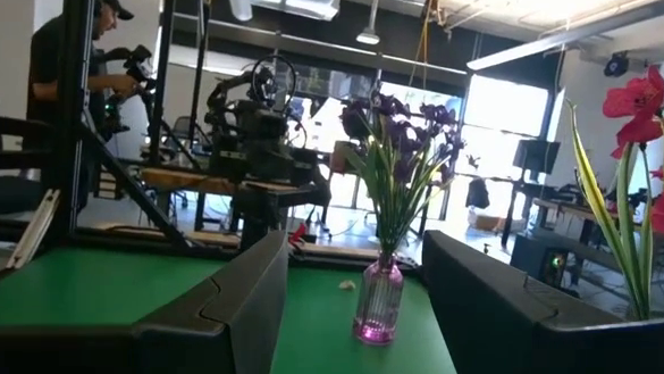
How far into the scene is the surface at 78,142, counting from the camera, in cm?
About 69.0 centimeters

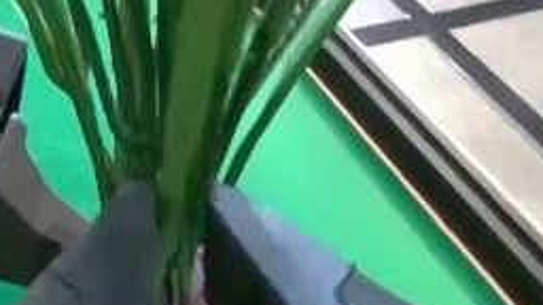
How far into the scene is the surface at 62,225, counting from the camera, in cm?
About 19.7 centimeters

